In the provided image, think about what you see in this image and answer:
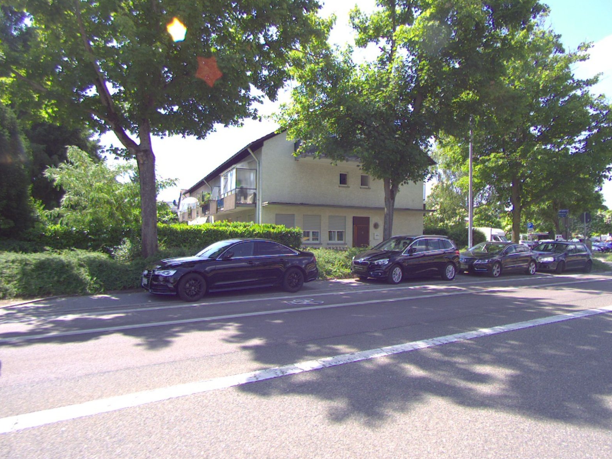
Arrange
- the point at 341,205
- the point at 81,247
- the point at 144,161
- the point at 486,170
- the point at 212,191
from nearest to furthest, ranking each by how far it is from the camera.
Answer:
the point at 144,161
the point at 81,247
the point at 486,170
the point at 341,205
the point at 212,191

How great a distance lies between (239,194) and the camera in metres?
25.6

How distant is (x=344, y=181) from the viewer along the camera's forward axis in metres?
25.1

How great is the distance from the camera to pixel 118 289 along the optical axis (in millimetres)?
10033

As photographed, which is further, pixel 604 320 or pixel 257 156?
pixel 257 156

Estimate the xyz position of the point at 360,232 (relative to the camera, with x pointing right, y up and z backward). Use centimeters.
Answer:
(357, -18, -2552)

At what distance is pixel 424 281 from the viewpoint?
13.0 m

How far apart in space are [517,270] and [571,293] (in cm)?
785

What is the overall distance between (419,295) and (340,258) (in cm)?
548

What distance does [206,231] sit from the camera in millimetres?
16176

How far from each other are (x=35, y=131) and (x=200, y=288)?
21.1 metres

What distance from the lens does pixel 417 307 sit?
8008 millimetres

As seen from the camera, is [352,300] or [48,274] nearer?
[48,274]

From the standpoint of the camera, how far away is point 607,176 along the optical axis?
2023cm

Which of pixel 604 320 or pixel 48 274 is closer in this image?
pixel 48 274

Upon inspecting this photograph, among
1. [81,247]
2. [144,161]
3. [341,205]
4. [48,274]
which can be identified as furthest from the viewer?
[341,205]

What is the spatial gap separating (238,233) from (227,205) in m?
7.54

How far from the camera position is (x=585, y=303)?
8556 mm

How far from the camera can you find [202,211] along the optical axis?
32.1 meters

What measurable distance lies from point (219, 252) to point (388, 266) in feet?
19.6

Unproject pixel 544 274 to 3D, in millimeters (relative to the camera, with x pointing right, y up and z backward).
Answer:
(9881, -1781, -16434)

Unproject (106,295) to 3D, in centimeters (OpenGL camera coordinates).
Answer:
(-486, -155, -904)

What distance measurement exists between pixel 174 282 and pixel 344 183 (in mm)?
17605
